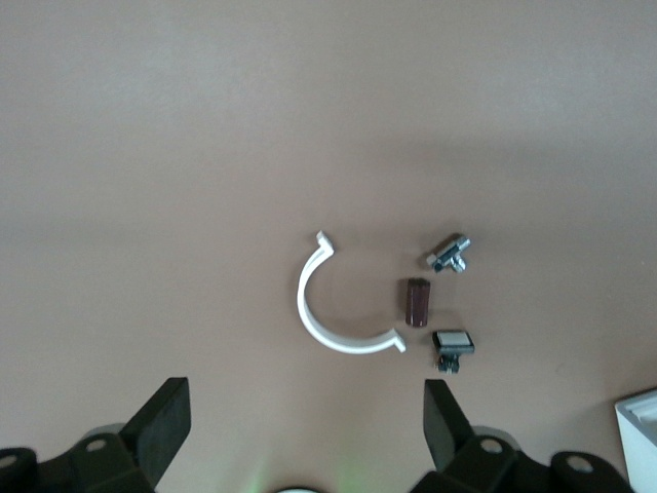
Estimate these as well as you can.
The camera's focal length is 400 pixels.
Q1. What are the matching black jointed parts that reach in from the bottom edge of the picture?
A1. The gripper's fingers

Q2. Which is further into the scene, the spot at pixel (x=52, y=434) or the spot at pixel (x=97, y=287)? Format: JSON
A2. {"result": "spot at pixel (x=52, y=434)"}

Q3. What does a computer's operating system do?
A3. It manages the computer's hardware and lets other programs run.

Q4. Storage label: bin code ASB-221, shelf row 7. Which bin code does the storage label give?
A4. The label gives bin code ASB-221.

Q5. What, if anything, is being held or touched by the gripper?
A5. The gripper isn't holding or touching anything.

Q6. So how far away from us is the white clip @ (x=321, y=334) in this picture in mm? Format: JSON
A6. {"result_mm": 539}

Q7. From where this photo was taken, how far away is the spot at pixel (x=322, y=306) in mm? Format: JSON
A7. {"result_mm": 546}

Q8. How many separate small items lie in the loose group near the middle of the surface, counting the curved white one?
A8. Four items

